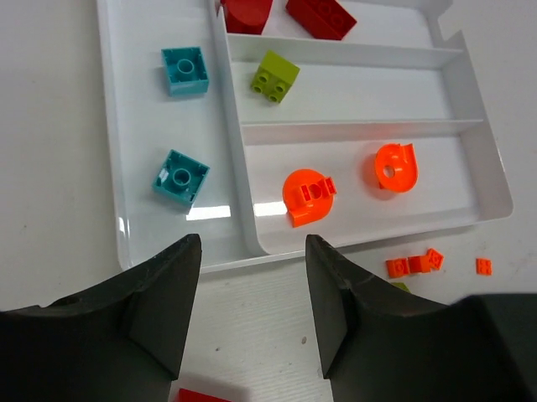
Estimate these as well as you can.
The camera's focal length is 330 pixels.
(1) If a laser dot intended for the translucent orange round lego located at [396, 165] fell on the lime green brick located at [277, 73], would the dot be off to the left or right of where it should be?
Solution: left
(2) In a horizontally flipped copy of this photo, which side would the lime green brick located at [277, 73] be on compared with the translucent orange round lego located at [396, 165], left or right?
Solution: right
